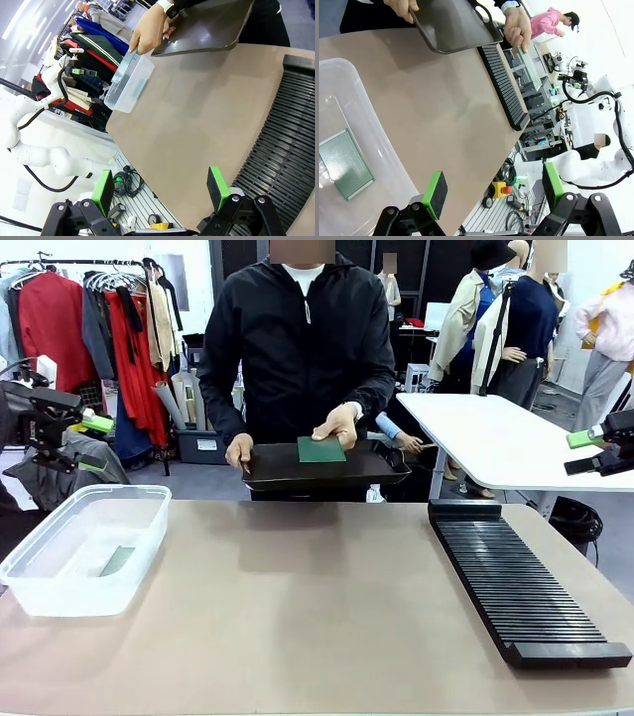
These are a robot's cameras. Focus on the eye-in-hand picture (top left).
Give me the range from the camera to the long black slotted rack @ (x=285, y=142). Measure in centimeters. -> Roughly 31.4 centimeters from the viewpoint.
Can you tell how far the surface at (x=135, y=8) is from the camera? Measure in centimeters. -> The camera is 445.3 centimeters from the surface at (x=135, y=8).
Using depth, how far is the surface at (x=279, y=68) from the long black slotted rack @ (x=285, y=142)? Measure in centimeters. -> About 21.6 centimeters, straight-line.
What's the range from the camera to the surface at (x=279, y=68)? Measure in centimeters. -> 39.5 centimeters, roughly.
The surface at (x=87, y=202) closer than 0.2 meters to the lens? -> yes
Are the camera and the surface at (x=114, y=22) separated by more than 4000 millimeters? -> no
